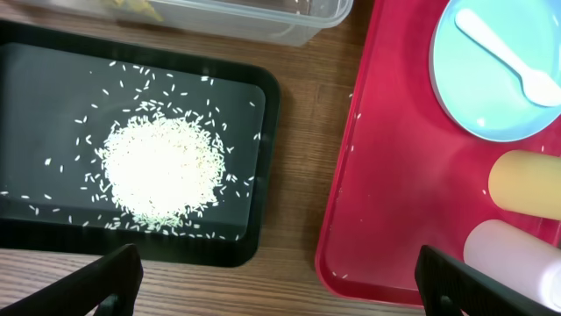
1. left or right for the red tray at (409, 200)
Right!
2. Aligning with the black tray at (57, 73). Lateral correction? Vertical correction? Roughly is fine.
Just 0.21 m to the left and 0.03 m up.
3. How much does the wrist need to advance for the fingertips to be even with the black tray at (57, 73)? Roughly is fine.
0.20 m forward.
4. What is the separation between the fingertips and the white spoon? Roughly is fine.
The fingertips are 0.40 m from the white spoon.
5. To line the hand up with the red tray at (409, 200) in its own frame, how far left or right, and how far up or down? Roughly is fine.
To center the red tray at (409, 200) on the tool axis, the gripper moves 0.15 m to the right and 0.11 m down.
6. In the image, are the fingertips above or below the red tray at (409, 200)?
The fingertips appear below the red tray at (409, 200) in the image.
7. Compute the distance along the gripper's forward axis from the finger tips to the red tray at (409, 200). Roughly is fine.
0.20 m ahead.
